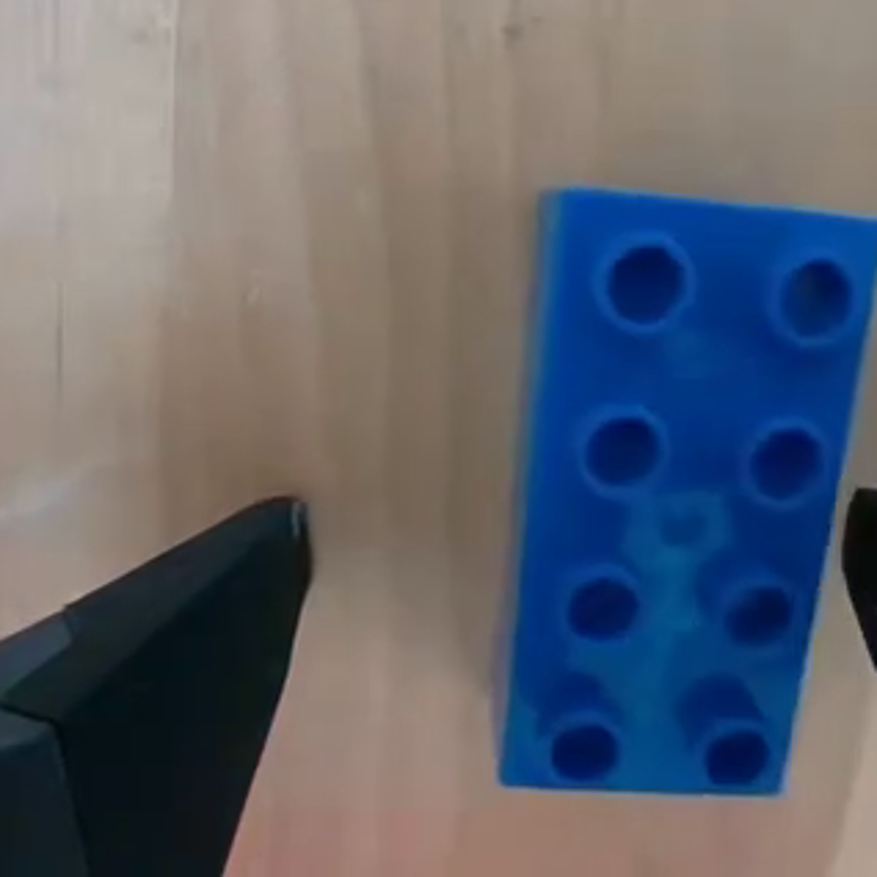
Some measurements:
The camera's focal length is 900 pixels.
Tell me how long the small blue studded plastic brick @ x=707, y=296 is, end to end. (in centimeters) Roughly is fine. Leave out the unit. 6
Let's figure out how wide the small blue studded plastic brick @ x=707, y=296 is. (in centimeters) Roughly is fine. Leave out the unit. 3
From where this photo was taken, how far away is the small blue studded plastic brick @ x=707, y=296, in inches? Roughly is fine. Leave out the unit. 3
